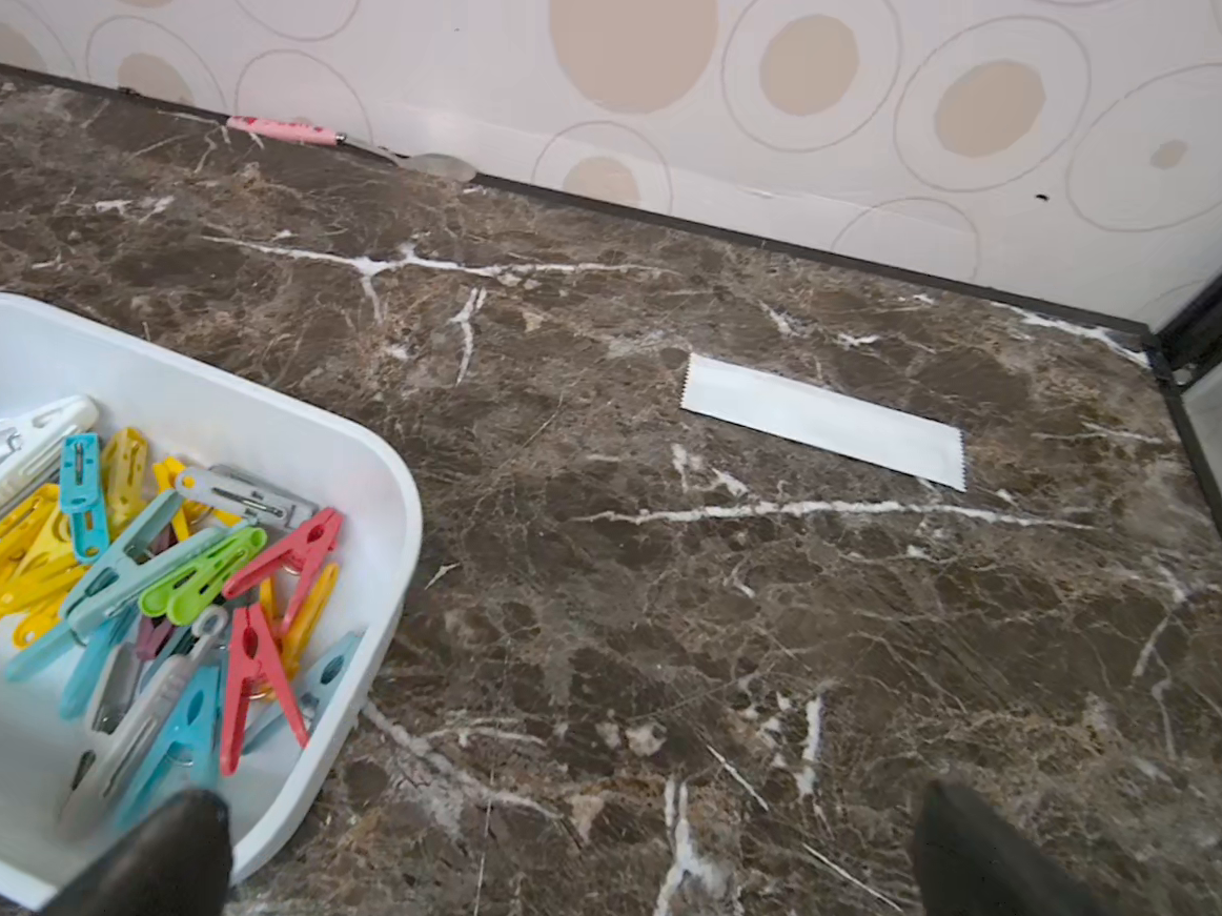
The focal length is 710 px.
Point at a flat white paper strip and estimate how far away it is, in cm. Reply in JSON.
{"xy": [822, 420], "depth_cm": 39.6}
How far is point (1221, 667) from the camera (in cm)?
33.8
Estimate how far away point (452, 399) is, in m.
0.377
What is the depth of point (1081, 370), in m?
0.447
